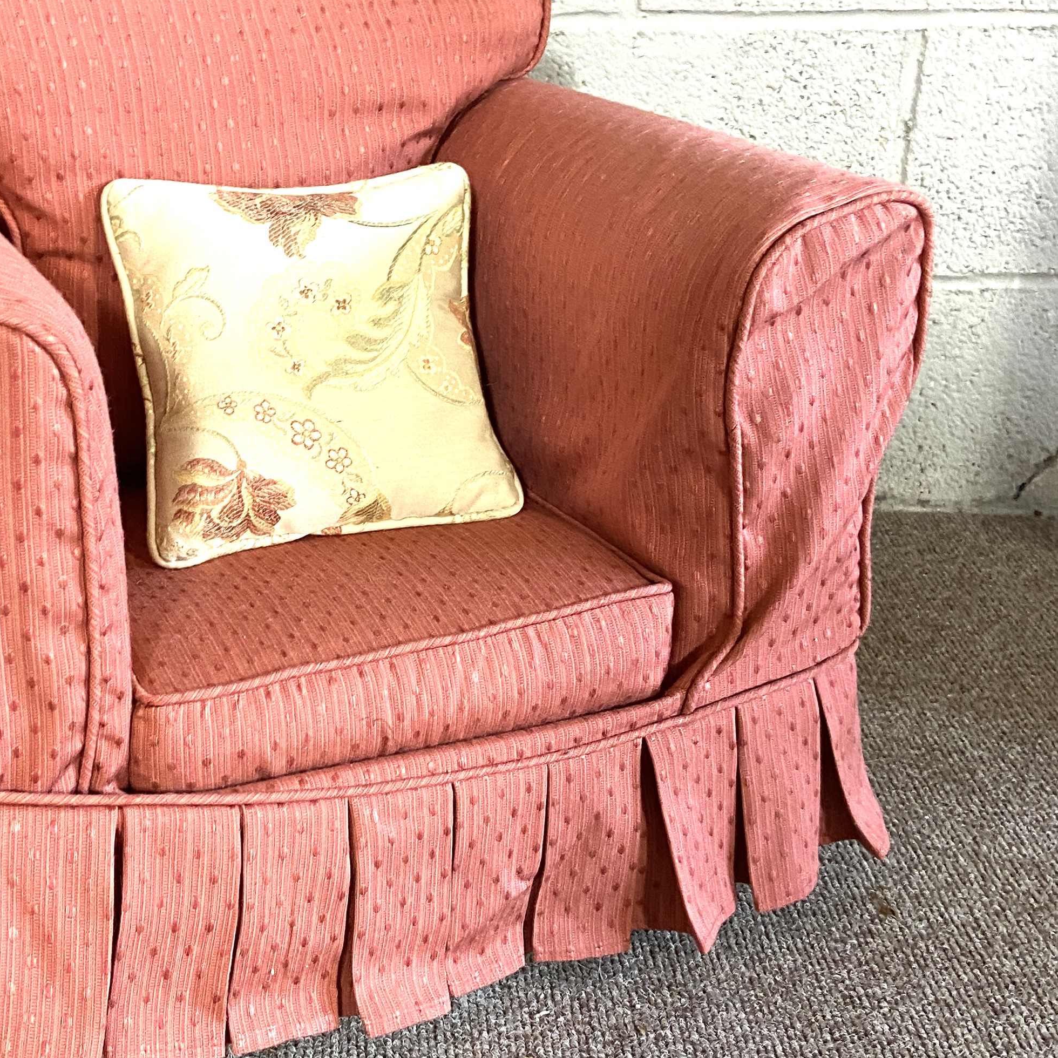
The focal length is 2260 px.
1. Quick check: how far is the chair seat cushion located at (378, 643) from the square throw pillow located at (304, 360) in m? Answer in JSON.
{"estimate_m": 0.2}
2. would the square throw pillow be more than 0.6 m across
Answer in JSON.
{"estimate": false}
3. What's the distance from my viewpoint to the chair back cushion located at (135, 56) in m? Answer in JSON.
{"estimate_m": 1.5}
